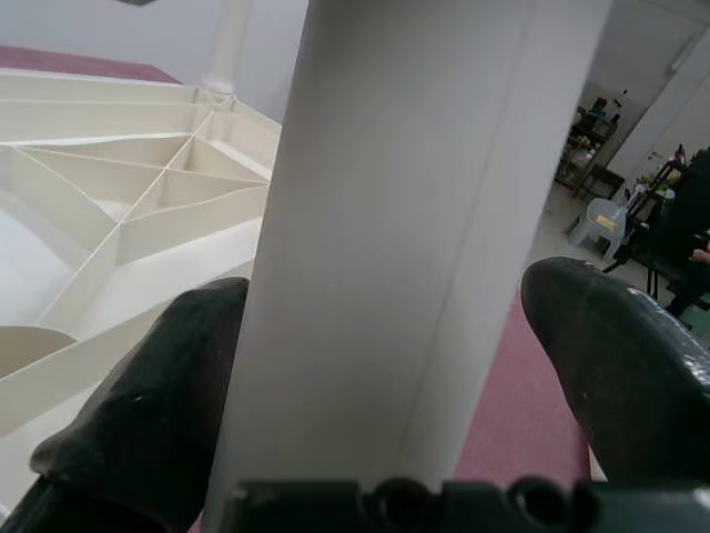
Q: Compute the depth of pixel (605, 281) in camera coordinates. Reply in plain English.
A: About 8.1 centimeters from the camera.
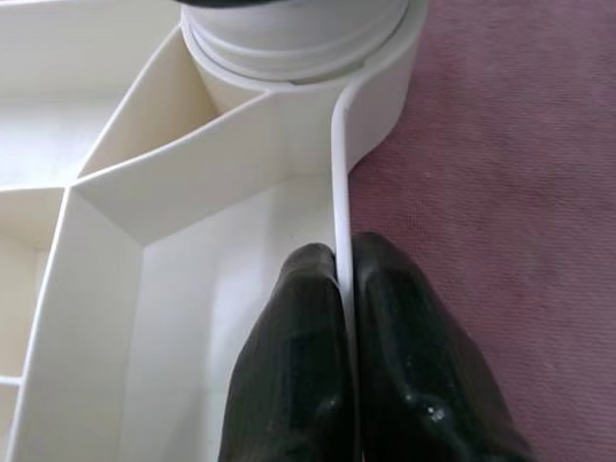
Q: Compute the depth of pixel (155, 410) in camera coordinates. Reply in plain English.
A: About 13.0 centimeters from the camera.
